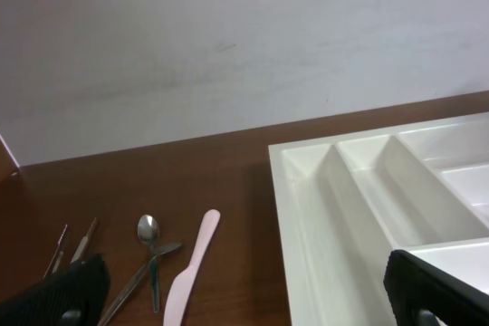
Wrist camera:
1. What translation of the gripper, in its own frame, lands the fingertips on the pink knife?
left by 7.1 cm / down by 17.7 cm / forward by 14.2 cm
2. Distance from the jaw tips to the spoon near <148, 227> along the approach axis?
roughly 22.5 cm
3. Horizontal alignment with the spoon near <148, 227> requires moving which way, left or right?
left
